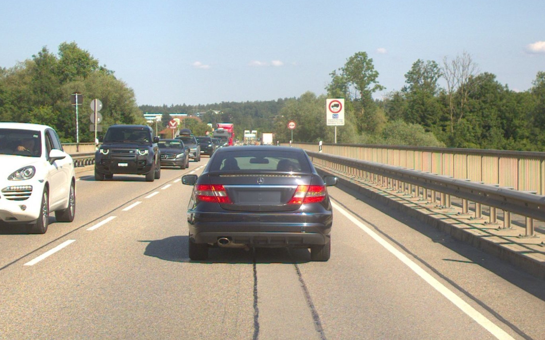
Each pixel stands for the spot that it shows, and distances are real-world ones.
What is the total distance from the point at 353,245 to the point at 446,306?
630 centimetres

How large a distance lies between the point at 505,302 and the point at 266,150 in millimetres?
3656

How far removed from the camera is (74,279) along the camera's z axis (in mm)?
13674

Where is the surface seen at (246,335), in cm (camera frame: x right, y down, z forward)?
(-19, 121, 999)

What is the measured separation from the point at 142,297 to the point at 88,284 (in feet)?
3.74

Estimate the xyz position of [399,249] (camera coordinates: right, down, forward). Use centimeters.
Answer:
(163, 102, 1741)

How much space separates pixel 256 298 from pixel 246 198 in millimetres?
2260

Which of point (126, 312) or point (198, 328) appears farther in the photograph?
point (126, 312)

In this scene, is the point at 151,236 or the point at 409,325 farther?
the point at 151,236

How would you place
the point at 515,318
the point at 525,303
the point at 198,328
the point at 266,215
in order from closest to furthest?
1. the point at 198,328
2. the point at 515,318
3. the point at 525,303
4. the point at 266,215

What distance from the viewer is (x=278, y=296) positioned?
1248cm

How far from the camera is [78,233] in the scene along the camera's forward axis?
19669mm

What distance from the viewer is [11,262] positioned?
50.4ft

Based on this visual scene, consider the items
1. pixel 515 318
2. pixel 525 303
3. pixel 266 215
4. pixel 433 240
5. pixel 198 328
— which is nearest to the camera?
pixel 198 328

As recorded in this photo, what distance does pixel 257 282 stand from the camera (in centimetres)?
1366

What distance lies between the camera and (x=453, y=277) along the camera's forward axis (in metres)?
14.2

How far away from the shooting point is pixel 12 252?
16.5 metres

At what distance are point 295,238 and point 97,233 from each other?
18.4ft

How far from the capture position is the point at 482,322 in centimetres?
1083

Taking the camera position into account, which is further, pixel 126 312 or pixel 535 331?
pixel 126 312

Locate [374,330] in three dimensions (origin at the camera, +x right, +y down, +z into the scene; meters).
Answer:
(0.78, 1.23, 10.41)

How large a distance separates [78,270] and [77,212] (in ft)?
29.6

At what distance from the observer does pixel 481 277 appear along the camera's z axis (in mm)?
14204
